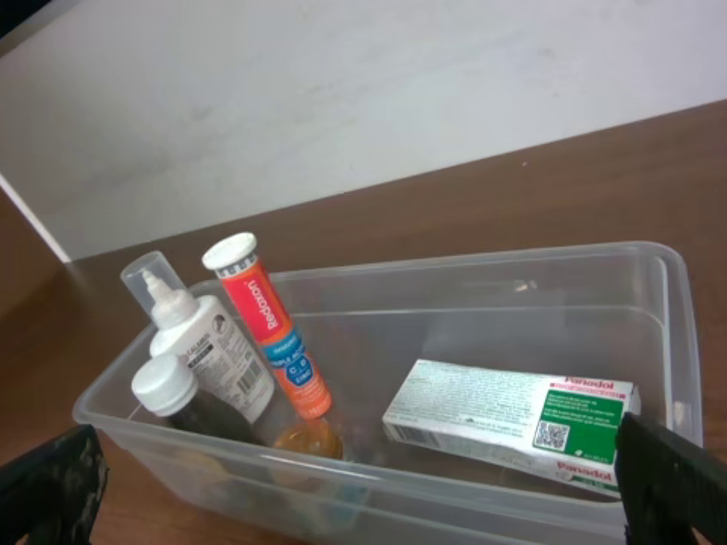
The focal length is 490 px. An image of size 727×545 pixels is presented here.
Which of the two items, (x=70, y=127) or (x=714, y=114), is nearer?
(x=714, y=114)

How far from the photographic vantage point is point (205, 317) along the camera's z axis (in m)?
0.330

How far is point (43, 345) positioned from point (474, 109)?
66.2cm

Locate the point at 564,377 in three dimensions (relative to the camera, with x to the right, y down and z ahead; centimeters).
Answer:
(10.3, 5.4, 25.7)

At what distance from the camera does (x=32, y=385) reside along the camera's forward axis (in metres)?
0.579

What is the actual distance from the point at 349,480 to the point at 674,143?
466 millimetres

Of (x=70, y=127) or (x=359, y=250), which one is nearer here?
(x=359, y=250)

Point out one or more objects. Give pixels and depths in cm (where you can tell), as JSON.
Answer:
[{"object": "container", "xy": [655, 303]}, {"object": "box", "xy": [511, 421], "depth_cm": 24.9}, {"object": "orange tube", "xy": [264, 341], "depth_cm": 31.7}]

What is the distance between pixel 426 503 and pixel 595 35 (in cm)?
51.3

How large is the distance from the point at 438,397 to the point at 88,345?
51.2cm

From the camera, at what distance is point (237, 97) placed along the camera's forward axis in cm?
67.2

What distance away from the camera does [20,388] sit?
584mm

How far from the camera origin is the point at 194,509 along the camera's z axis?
323 mm

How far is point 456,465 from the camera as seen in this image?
0.277 metres

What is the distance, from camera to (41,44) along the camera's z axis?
28.47 inches

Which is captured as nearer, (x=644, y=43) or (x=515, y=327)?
(x=515, y=327)

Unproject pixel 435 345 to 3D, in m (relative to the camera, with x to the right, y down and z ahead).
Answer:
(0.046, 0.048, 0.323)

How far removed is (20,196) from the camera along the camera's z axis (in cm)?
94.5
